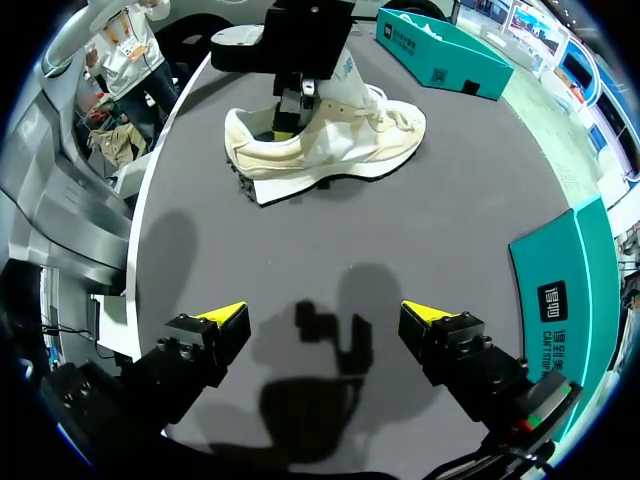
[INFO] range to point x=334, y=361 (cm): 21
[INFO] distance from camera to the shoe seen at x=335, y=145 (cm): 22
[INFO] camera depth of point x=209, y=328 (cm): 7
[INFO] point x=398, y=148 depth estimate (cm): 26
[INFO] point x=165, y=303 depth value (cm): 23
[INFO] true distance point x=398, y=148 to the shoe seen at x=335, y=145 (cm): 10
